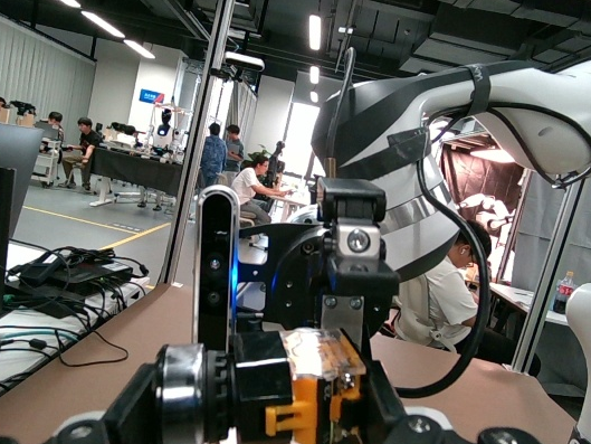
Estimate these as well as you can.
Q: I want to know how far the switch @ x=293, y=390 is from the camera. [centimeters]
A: 13.4
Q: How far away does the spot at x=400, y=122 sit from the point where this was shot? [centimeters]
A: 40.4
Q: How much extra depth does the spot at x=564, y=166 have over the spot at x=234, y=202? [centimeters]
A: 27.0
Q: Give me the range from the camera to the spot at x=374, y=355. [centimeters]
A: 126.8
